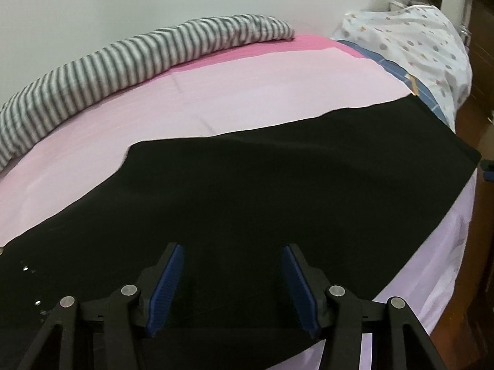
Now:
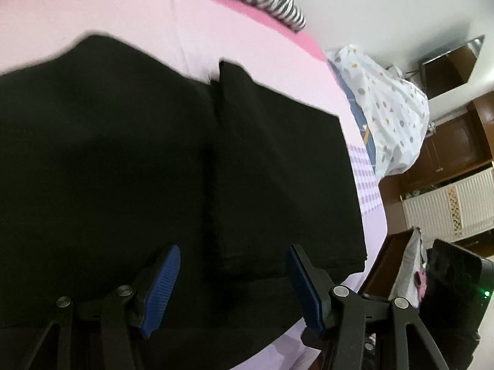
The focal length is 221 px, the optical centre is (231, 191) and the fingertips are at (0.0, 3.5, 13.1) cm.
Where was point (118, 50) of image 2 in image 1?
[155, 146]
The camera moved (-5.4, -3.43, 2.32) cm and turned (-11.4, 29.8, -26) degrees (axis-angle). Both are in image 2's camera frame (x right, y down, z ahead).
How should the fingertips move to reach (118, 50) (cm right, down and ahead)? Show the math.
In image 1: (155, 146)
Lens distortion: too large to triangulate
Depth ≈ 12.2 cm
Right of the camera ≈ -8.3 cm
Down from the camera ≈ -10.3 cm
From the fingertips = (right, down, depth) - fingertips = (-8.3, -10.3, 12.2) - (0.0, 3.5, 13.1) = (-8.3, -13.8, -0.9) cm
Between the fingers? no
